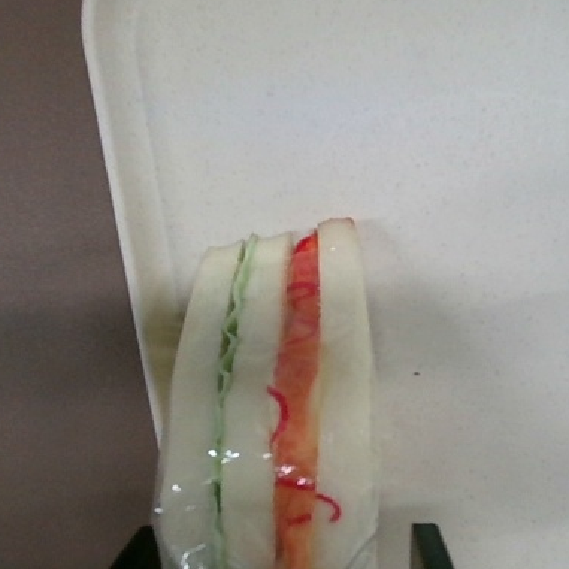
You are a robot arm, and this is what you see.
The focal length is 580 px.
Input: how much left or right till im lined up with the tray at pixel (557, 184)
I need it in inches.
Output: 2.7 inches right
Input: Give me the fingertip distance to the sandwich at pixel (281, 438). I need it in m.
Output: 0.047 metres
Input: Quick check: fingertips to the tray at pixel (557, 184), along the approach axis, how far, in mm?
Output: 27 millimetres
